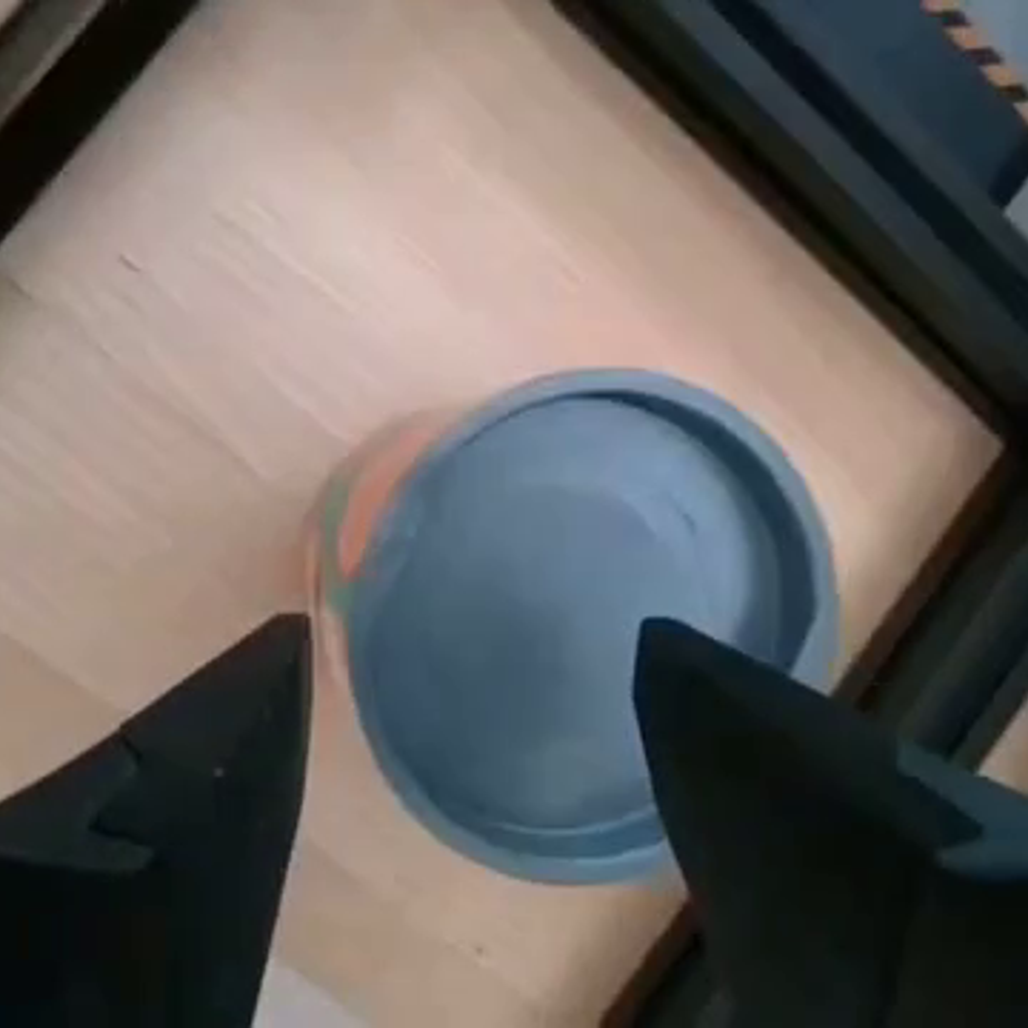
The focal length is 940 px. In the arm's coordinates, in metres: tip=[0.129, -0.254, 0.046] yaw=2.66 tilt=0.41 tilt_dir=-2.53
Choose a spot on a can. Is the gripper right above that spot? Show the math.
Can: pixel (592, 606)
Where the gripper would land: (469, 669)
Offset right in the image ≈ 0.016 m
Offset up in the image ≈ 0.007 m
Image right, in the arm's axes = (cos(yaw), sin(yaw)) = (cos(2.66), sin(2.66)) = (-0.886, 0.463)
Image up, in the arm's axes = (-sin(yaw), cos(yaw)) = (-0.463, -0.886)
Move = offset right · image right + offset up · image up = 0.016 · (-0.886, 0.463) + 0.007 · (-0.463, -0.886) = (-0.017, 0.001) m
Goal = tip + move = (0.129, -0.254) + (-0.017, 0.001) = (0.112, -0.253) m
Distance to move = √((-0.017)² + 0.001²) = 0.017 m
Lined up (within 0.02 m)? 0.017 < 0.02, so yes
